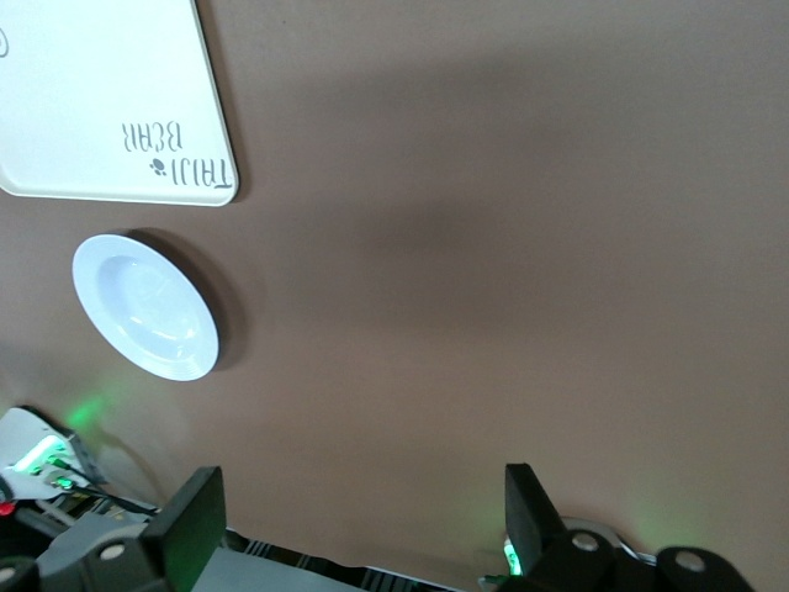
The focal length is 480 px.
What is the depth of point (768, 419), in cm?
42.4
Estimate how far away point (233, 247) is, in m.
0.542
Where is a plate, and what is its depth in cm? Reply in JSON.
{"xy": [138, 299], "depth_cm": 63.1}
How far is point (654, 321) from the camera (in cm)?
41.5
